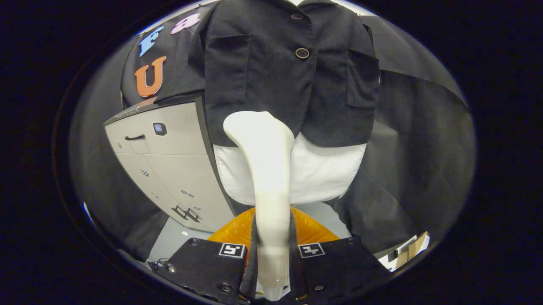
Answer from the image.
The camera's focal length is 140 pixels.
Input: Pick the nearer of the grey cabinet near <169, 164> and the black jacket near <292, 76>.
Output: The black jacket is the nearer one.
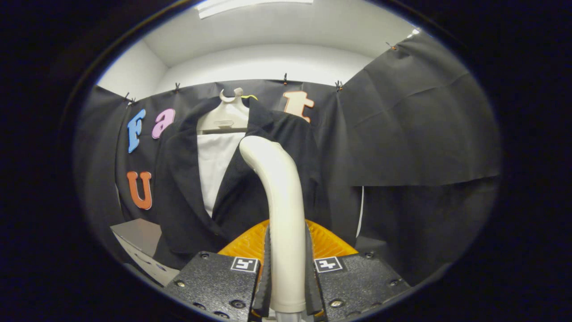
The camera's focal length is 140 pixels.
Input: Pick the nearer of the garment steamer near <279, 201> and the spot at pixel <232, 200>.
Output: The garment steamer near <279, 201> is the nearer one.
